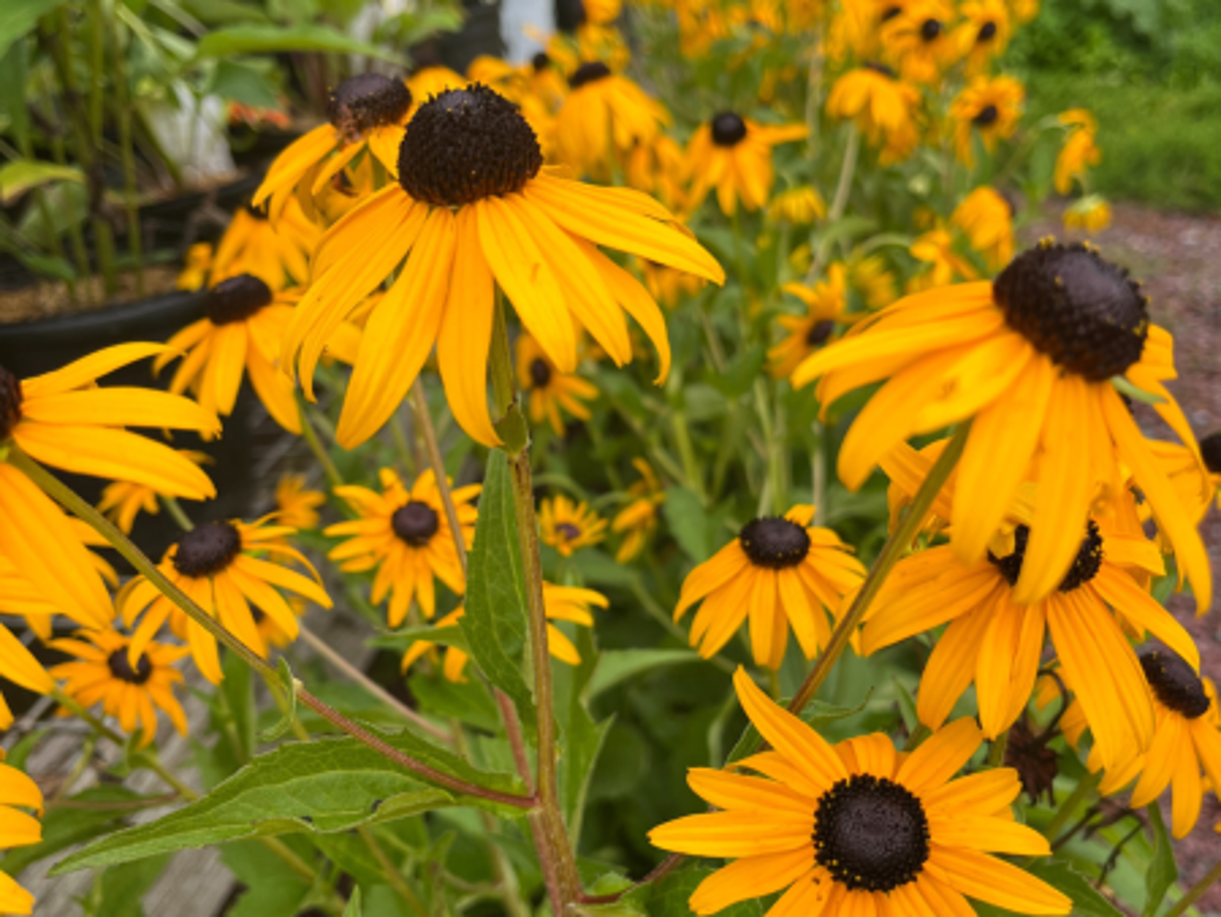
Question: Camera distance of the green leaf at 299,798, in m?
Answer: 0.213

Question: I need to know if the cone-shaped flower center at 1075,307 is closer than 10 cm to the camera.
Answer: No.

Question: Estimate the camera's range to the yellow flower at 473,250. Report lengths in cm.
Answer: 19.8

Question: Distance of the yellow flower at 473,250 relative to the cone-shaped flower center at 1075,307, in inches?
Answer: 3.7

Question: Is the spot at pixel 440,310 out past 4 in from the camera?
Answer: Yes.

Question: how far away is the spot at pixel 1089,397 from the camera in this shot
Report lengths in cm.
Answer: 17.4

